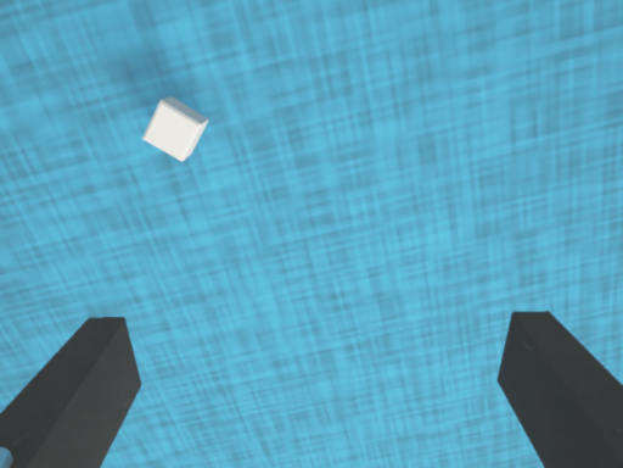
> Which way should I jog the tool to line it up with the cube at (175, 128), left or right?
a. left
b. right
a. left
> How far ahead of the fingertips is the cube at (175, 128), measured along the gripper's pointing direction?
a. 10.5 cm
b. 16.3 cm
a. 10.5 cm
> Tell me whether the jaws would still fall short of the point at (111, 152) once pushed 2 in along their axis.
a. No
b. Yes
b. Yes
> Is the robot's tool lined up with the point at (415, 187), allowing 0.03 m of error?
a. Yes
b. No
b. No
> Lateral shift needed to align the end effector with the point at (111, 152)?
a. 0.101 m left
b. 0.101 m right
a. 0.101 m left
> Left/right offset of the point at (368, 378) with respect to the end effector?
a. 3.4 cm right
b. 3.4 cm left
a. 3.4 cm right
